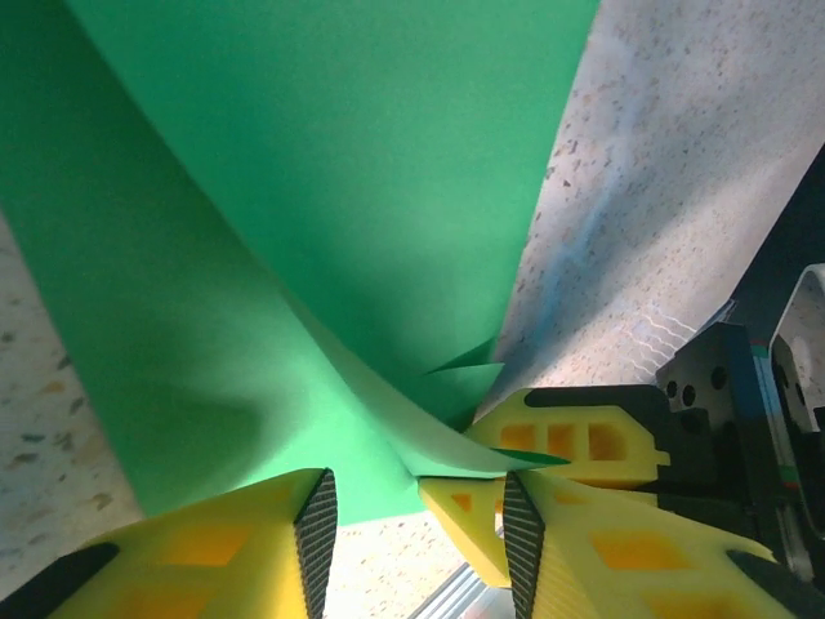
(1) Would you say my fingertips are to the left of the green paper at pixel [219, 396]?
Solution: no
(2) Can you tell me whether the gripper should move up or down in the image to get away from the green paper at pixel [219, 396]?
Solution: down
